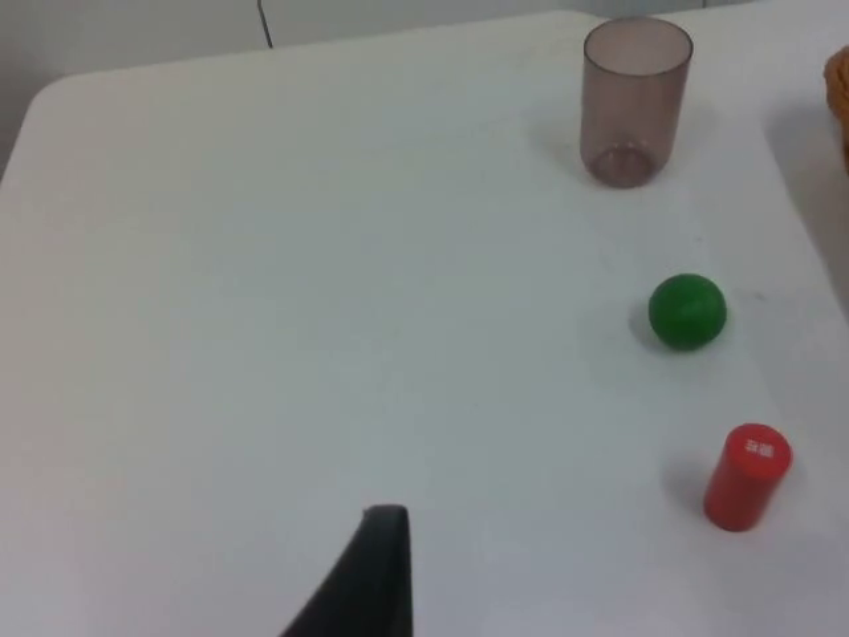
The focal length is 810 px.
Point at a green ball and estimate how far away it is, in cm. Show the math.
Position in the image: (687, 312)
Opposite edges: (652, 328), (722, 293)
Span in the image = sqrt((722 - 652)**2 + (328 - 293)**2) = 78 px
Physical span ~ 4.4 cm
Distance from the camera = focal length * physical span / span in the image = 810 * 4.4 / 78 = 45.7 cm
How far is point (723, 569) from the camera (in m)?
0.406
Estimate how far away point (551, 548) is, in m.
0.419
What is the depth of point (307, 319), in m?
0.531
